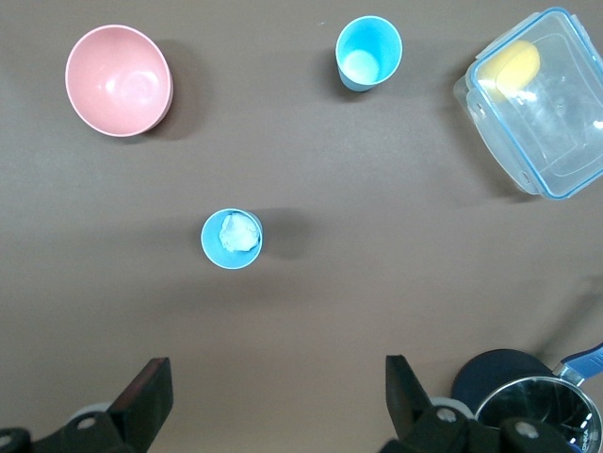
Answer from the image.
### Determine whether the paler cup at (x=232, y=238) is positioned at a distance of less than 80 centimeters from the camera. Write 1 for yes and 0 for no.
1

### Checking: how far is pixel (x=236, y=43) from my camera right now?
I'd say 49.5 centimeters.

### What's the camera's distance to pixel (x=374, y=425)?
Pixel (x=374, y=425) sits about 57.1 centimeters away.

